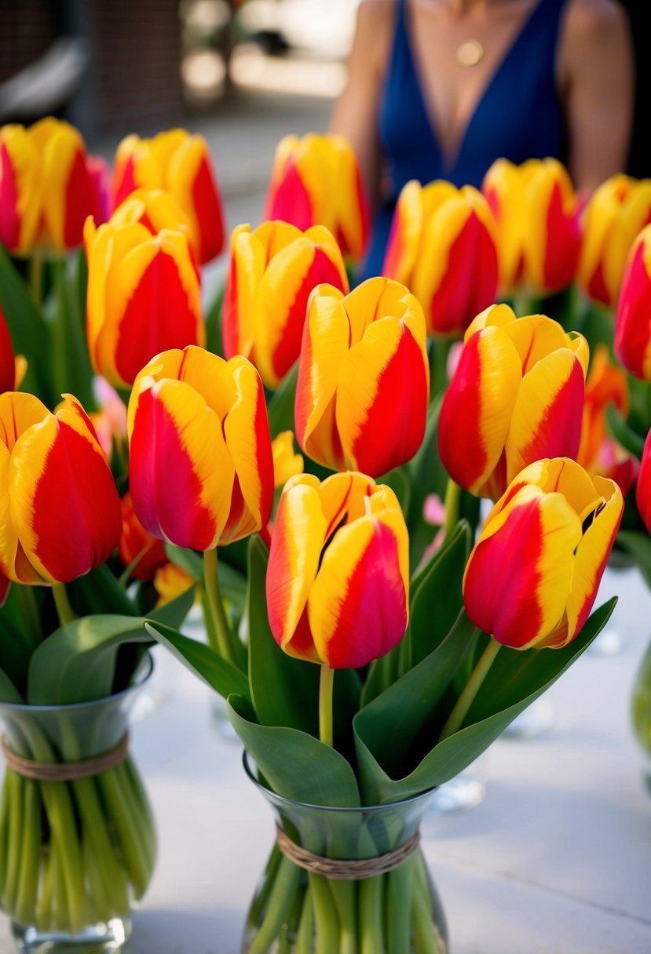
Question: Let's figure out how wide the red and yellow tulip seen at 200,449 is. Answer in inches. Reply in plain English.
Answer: To grasp the red and yellow tulip seen at 200,449, the gripper must open about 2.4 inches.

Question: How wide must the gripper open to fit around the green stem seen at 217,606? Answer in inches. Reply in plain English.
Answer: The width across the green stem seen at 217,606 works out to 0.3 inches.

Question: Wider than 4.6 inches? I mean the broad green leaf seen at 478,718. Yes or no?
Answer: no

